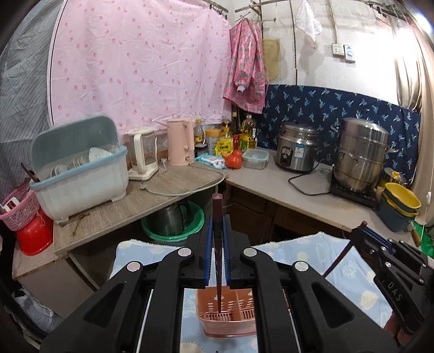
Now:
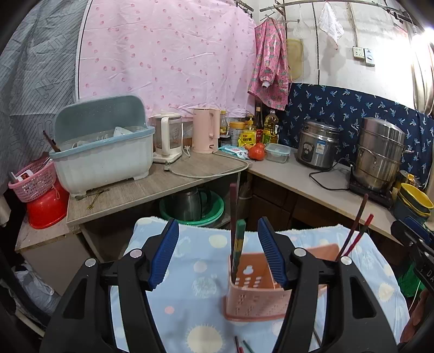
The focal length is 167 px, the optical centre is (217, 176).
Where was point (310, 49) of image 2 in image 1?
[287, 47]
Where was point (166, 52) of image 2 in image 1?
[136, 64]
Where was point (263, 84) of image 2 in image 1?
[238, 88]
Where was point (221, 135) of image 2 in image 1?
[197, 144]
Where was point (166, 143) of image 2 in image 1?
[140, 160]
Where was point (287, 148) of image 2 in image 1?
[265, 154]
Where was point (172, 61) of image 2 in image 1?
[143, 73]
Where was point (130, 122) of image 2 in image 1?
[105, 140]
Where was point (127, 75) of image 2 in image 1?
[98, 93]
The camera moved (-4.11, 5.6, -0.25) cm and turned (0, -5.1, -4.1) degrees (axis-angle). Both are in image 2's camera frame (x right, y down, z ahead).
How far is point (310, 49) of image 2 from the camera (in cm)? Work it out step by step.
Same point in image 1: (287, 47)
Lens distortion: too large to triangulate
Depth by eye ≈ 87.0 cm
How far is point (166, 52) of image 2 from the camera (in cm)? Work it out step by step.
Same point in image 1: (136, 64)
Lens distortion: too large to triangulate
Depth by eye ≈ 65.2 cm
